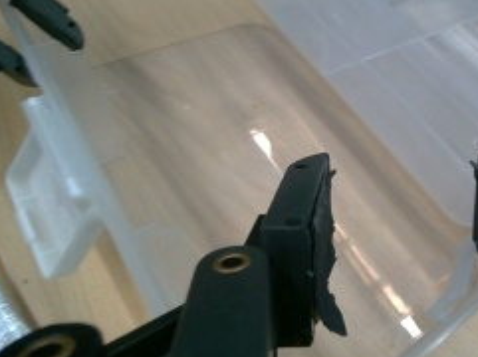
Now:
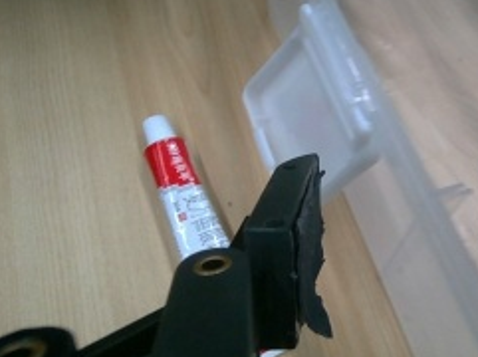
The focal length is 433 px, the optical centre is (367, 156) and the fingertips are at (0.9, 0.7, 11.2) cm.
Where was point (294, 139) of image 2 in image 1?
[63, 211]
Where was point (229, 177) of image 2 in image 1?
[23, 256]
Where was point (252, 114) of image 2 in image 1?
[17, 196]
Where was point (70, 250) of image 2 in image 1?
out of view
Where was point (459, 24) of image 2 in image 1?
[254, 75]
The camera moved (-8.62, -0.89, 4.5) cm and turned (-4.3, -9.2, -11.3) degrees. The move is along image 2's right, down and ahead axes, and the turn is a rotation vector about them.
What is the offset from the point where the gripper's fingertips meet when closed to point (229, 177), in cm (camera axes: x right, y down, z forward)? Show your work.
Same point in image 1: (23, 256)
Lens distortion: small
Without the rotation = (23, 256) rotated by (4.3, 9.2, 11.3) degrees = (118, 159)
Disparity in x = 118 - 229 = -111 px
Pixels from centre = 118 - 367 = -249 px
Depth = (focal length · move right - pixels from centre · move ahead) / disparity = (433 · (-8.62) - (-249) · 4.5) / (-111) = (-3732.46 - (-1120.5)) / (-111) = -2611.96 / (-111) = 23.5 cm
Right of the camera = (x - centre x) · depth / focal length = (229 - 367) · 23.5 / 433 = -7.5 cm
Down from the camera = (y - centre y) · depth / focal length = (177 - 156) · 23.5 / 433 = 1.1 cm
Offset = (right, down, depth) - fingertips = (-7.5, 1.1, 23.5) - (0.9, 0.7, 11.2) = (-8.4, 0.4, 12.3) cm
Between the fingers? no
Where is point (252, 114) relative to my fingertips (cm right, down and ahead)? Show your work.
Same point in image 1: (17, 196)
Lens distortion: small
Without the rotation = (17, 196) rotated by (4.3, 9.2, 11.3) degrees = (121, 105)
Disparity in x = 121 - 252 = -131 px
Pixels from centre = 121 - 367 = -246 px
Depth = (focal length · move right - pixels from centre · move ahead) / disparity = (433 · (-8.62) - (-246) · 4.5) / (-131) = (-3732.46 - (-1107)) / (-131) = -2625.46 / (-131) = 20.0 cm
Right of the camera = (x - centre x) · depth / focal length = (252 - 367) · 20.0 / 433 = -5.3 cm
Down from the camera = (y - centre y) · depth / focal length = (114 - 156) · 20.0 / 433 = -1.9 cm
Offset = (right, down, depth) - fingertips = (-5.3, -1.9, 20.0) - (0.9, 0.7, 11.2) = (-6.2, -2.6, 8.8) cm
Between the fingers? no
